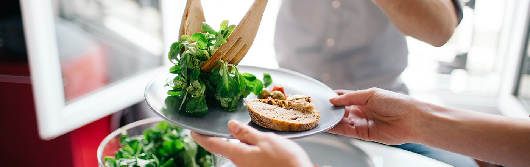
Ignoring perspective, which is bigger, the gray plate at column 242, row 113 or the slice of bread at column 284, row 114? Format: JSON Answer: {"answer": "gray plate"}
depth from camera for the gray plate at column 242, row 113
Give it in mm. Format: JSON Answer: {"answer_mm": 612}
Looking at this photo, what's the depth of the slice of bread at column 284, row 114, in mm? Format: JSON Answer: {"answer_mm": 613}
